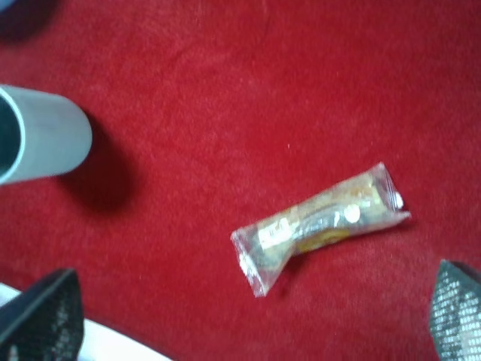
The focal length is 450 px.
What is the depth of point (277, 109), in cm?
36.9
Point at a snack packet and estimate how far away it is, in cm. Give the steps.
Position in the image: (364, 203)
Endpoints: (241, 267), (394, 188)
Apparent span = sqrt((394 - 241)**2 + (267 - 188)**2) = 172 px
True span ~ 13.3 cm
Depth = focal length * true span / apparent span = 450 * 13.3 / 172 = 34.8 cm
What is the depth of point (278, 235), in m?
0.344
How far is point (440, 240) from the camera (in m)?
0.357
